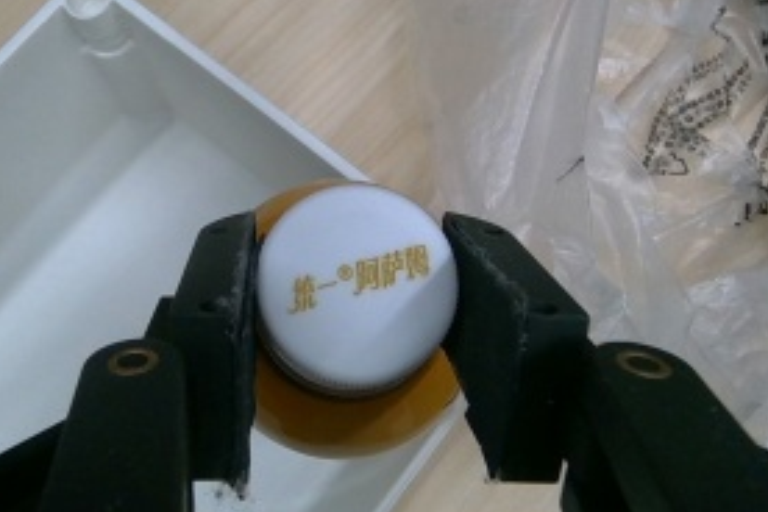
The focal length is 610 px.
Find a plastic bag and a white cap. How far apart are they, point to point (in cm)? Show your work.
Plastic bag: at (652, 26), depth: about 28.8 cm
White cap: at (357, 274), depth: about 9.2 cm
Offset in the image plane: about 19.1 cm
Depth offset = 28.8 - 9.2 = 19.6 cm
Straight-line distance = sqrt(offset in the image plane^2 + depth offset^2) = sqrt(19.1^2 + 19.6^2) = 27.4 cm
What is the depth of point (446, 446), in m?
0.254
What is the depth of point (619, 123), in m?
0.274
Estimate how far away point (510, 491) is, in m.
0.249
